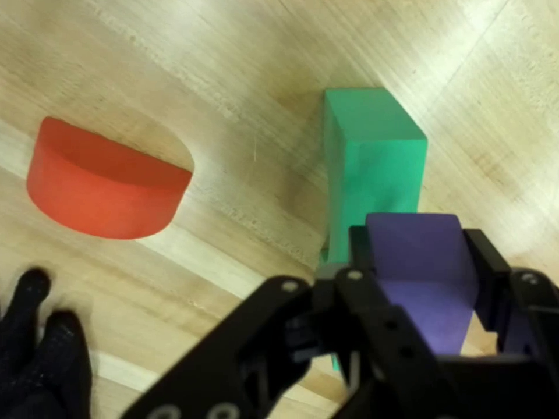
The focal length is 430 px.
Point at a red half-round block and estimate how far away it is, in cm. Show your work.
Position in the image: (104, 188)
Edges: (83, 232), (118, 144)
Span in the image = sqrt((118 - 83)**2 + (232 - 144)**2) = 95 px
Physical span ~ 5.2 cm
Depth = focal length * physical span / span in the image = 430 * 5.2 / 95 = 23.5 cm
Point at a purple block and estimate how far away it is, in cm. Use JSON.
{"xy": [427, 280], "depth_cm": 14.5}
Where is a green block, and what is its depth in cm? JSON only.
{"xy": [373, 135], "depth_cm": 18.5}
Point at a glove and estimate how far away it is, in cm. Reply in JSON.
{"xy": [29, 380], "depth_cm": 28.5}
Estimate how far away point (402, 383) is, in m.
0.08
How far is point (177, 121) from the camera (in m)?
0.24
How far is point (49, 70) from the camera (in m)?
0.22
